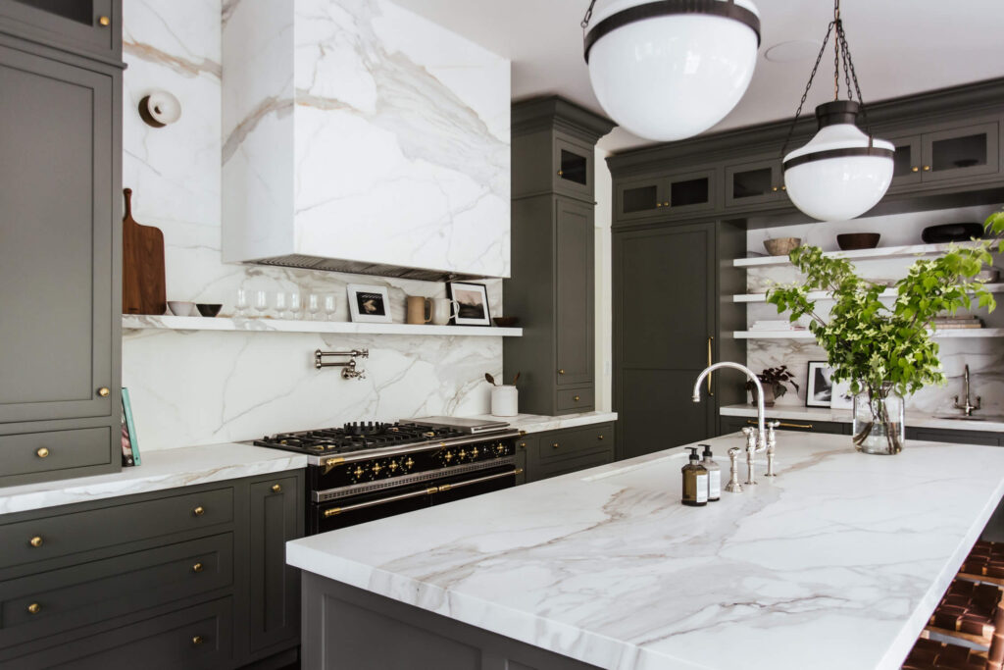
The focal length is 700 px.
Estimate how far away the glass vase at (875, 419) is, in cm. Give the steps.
Opposite edges: (884, 384), (884, 455)
True size ≈ 27.7 cm
Apparent size = 455 - 384 = 71 px
Depth = focal length × true size / apparent size = 700 × 27.7 / 71 = 273.1 cm
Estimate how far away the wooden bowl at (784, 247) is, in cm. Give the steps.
Opposite edges: (764, 246), (801, 244)
True size ≈ 26.9 cm
Apparent size = √((801 - 764)² + (246 - 244)²) = 37 px
Depth = focal length × true size / apparent size = 700 × 26.9 / 37 = 508.9 cm
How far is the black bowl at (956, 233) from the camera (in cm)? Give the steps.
Opposite edges: (921, 235), (983, 230)
True size ≈ 39.5 cm
Apparent size = √((983 - 921)² + (235 - 230)²) = 62 px
Depth = focal length × true size / apparent size = 700 × 39.5 / 62 = 446.0 cm
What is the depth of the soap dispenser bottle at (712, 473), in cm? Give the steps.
Opposite edges: (707, 444), (716, 501)
True size ≈ 16.1 cm
Apparent size = √((716 - 707)² + (501 - 444)²) = 58 px
Depth = focal length × true size / apparent size = 700 × 16.1 / 58 = 194.3 cm
